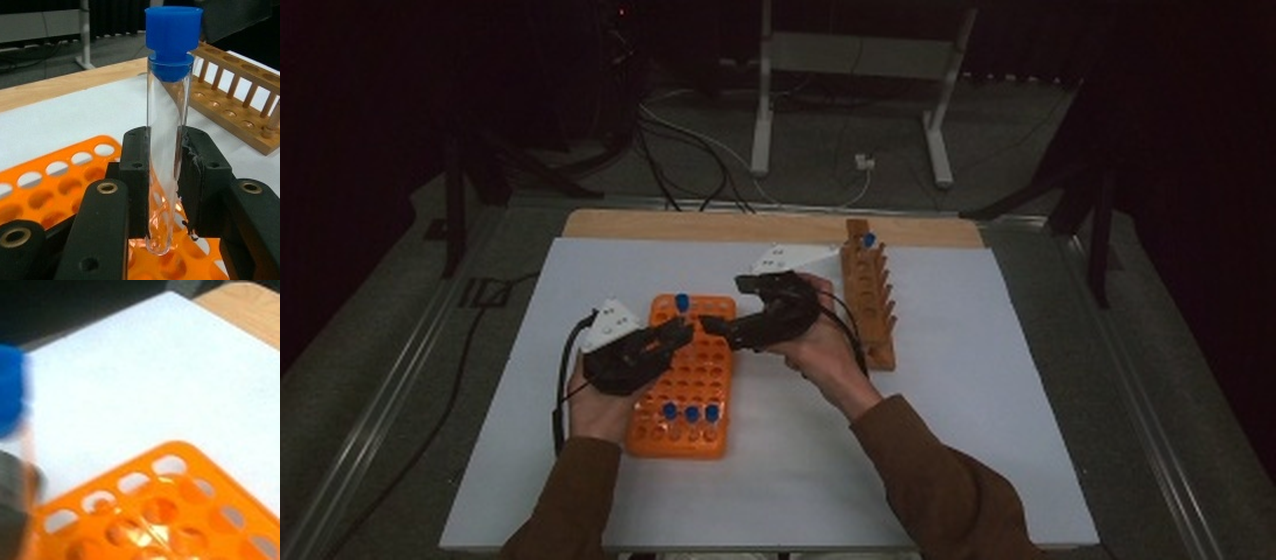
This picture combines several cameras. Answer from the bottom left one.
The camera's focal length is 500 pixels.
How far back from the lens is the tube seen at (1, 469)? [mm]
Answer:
141 millimeters
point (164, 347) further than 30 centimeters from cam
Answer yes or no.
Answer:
yes
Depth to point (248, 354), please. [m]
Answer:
0.433 meters
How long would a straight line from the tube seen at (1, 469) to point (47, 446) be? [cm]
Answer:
22.2 centimeters
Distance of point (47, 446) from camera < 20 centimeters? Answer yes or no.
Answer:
no
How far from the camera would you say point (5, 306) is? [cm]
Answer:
102.8 centimeters
